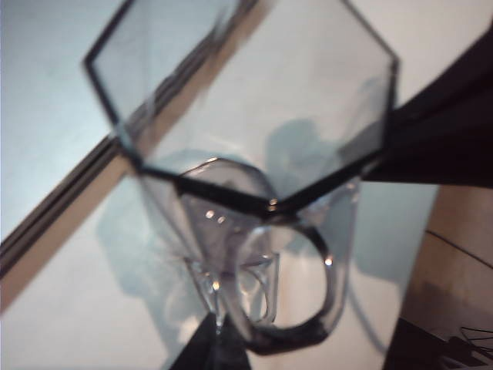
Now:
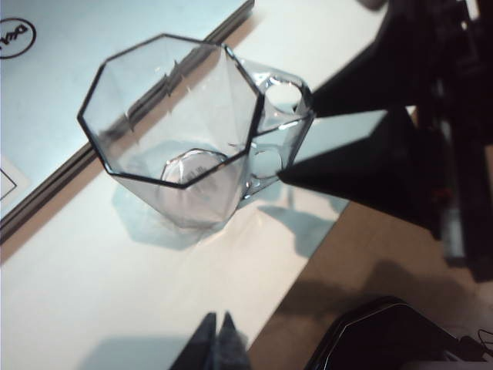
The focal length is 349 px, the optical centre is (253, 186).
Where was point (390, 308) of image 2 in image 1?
hidden
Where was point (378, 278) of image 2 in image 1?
hidden
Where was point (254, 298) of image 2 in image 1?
[354, 355]
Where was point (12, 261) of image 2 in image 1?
out of view
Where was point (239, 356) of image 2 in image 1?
on the gripper
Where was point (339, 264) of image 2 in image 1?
hidden
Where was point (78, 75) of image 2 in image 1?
[50, 70]
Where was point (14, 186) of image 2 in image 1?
out of view
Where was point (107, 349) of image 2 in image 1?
out of view
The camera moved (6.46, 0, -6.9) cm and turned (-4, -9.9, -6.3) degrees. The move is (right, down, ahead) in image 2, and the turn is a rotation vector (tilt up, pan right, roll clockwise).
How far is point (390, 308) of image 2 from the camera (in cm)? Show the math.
In image 1: hidden, so can't triangulate
Depth by eye ≈ 79.9 cm
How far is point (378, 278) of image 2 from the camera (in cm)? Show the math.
In image 1: hidden, so can't triangulate
Depth by eye ≈ 93.8 cm
